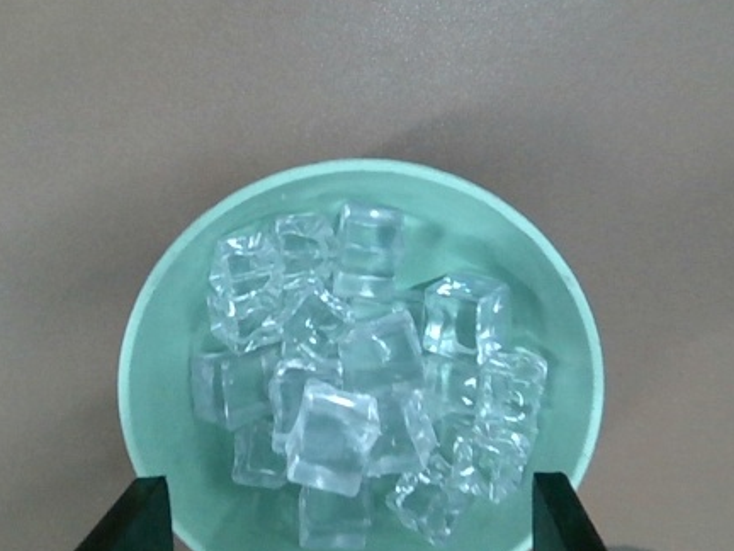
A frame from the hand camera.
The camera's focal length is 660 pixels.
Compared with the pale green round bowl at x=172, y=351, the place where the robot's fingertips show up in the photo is lower.
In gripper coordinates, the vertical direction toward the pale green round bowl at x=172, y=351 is up.
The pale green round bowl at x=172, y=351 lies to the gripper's left.
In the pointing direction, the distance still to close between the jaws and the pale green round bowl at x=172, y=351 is 37 millimeters.
